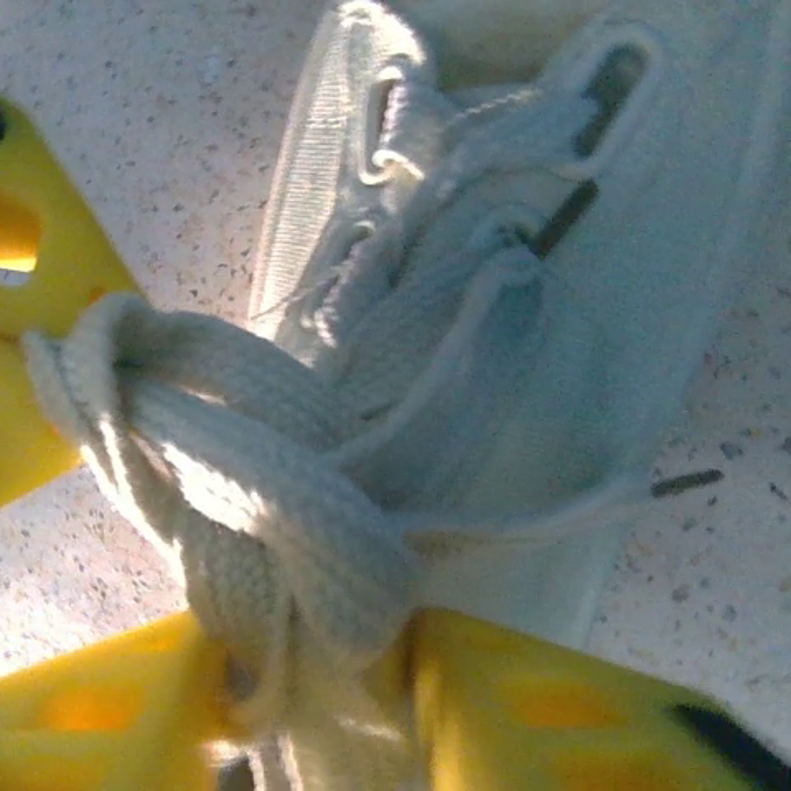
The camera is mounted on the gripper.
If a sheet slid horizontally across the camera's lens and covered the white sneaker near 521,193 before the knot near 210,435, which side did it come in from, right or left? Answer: right
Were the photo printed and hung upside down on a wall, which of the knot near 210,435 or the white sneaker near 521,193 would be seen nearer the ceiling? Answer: the knot
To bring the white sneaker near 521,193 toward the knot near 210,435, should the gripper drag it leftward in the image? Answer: yes
